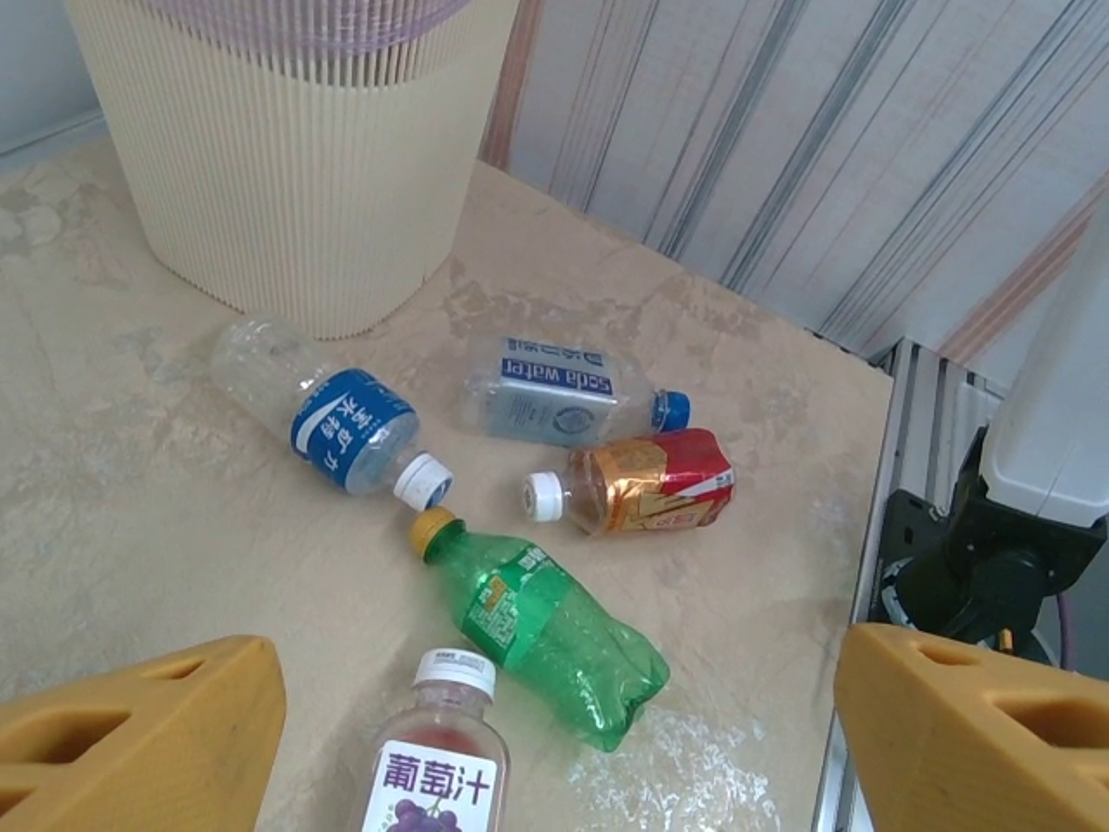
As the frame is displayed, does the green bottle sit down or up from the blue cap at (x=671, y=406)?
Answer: Down.
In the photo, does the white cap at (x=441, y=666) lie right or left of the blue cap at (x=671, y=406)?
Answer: Left.
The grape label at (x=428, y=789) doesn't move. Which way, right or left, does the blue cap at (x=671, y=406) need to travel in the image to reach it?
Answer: Left.
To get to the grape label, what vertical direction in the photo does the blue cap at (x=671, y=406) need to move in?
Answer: Down.
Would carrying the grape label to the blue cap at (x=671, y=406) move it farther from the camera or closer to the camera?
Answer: Farther.
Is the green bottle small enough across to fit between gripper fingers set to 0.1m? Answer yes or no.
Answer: Yes.
